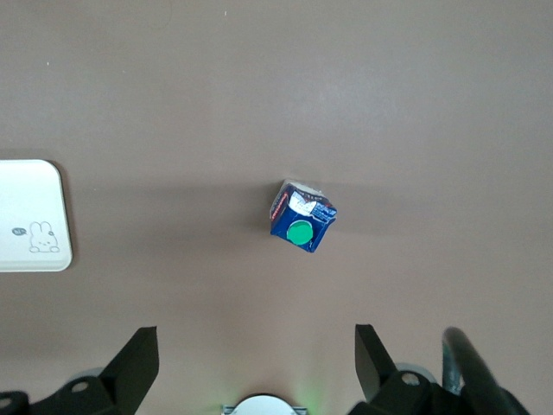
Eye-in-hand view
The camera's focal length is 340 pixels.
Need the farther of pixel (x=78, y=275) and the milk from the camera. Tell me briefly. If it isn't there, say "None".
Probably pixel (x=78, y=275).
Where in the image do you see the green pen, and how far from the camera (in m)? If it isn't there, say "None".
None
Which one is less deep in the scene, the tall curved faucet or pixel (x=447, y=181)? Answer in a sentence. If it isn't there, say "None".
None
